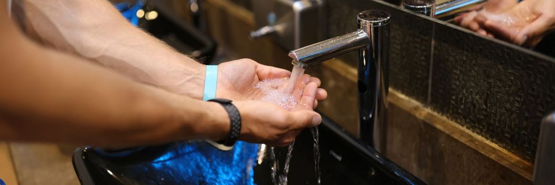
Q: Does the blue silicone wristband at x=210, y=83 surpass 2 inches in width?
A: No.
Q: I'd like to know the distance between the blue silicone wristband at x=210, y=83 and the black wristwatch at x=232, y=121. Answer in inches. Roughly is fine. Tell me briefly.
A: Around 8 inches.
Q: Could you figure out which of the blue silicone wristband at x=210, y=83 and the black wristwatch at x=232, y=121 is farther away? Tell me briefly.
A: The blue silicone wristband, it's more distant.
